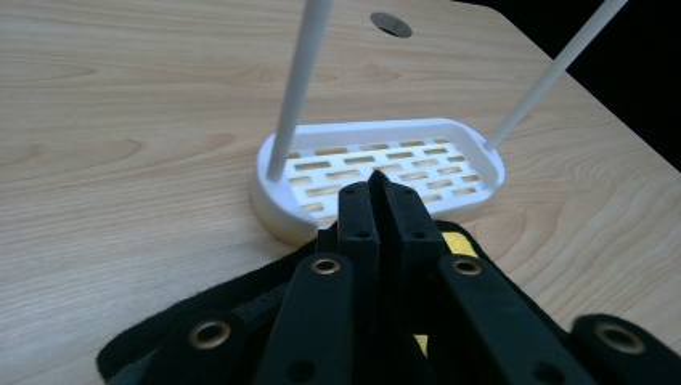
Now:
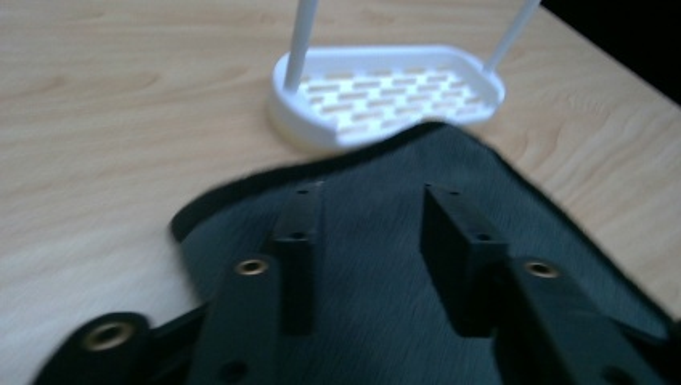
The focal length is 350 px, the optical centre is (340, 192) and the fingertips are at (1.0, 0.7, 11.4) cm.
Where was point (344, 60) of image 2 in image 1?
[336, 135]
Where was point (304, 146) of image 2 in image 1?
[282, 235]
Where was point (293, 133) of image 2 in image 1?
[272, 222]
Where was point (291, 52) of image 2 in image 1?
[277, 134]
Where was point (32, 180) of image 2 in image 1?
out of view
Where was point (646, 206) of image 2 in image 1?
[647, 303]
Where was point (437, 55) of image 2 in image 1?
[437, 127]
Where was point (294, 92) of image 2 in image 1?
[277, 181]
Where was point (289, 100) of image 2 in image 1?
[271, 191]
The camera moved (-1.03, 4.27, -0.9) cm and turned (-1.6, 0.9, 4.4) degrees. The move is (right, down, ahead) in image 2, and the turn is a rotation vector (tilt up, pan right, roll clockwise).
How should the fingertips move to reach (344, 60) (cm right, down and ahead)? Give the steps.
In image 1: (336, 135)
Lens distortion: small
With the camera's turn undone = (336, 135) rotated by (1.6, -0.9, -4.4) degrees = (326, 126)
Shift in y = 126 - 60 = 66 px
Pixels from centre = 126 - 192 = -66 px
Depth = (focal length * move down - pixels from centre * move ahead) / shift = (350 * 4.27 - (-66) * (-0.9)) / 66 = (1494.5 - 59.4) / 66 = 1435.1 / 66 = 21.7 cm
Right of the camera = (x - centre x) * depth / focal length = (344 - 340) * 21.7 / 350 = 0.2 cm
Down from the camera = (y - centre y) * depth / focal length = (60 - 192) * 21.7 / 350 = -8.2 cm
From the fingertips = (right, down, depth) - fingertips = (0.2, -8.2, 21.7) - (1.0, 0.7, 11.4) = (-0.8, -8.9, 10.3) cm
Between the fingers? no
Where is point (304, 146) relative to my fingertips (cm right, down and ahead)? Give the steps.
In image 1: (282, 235)
Lens distortion: small
With the camera's turn undone = (282, 235) rotated by (1.6, -0.9, -4.4) degrees = (280, 230)
Shift in y = 230 - 146 = 84 px
Pixels from centre = 230 - 192 = 38 px
Depth = (focal length * move down - pixels from centre * move ahead) / shift = (350 * 4.27 - 38 * (-0.9)) / 84 = (1494.5 - (-34.2)) / 84 = 1528.7 / 84 = 18.2 cm
Right of the camera = (x - centre x) * depth / focal length = (304 - 340) * 18.2 / 350 = -1.9 cm
Down from the camera = (y - centre y) * depth / focal length = (146 - 192) * 18.2 / 350 = -2.4 cm
From the fingertips = (right, down, depth) - fingertips = (-1.9, -2.4, 18.2) - (1.0, 0.7, 11.4) = (-2.9, -3.1, 6.8) cm
Between the fingers? no
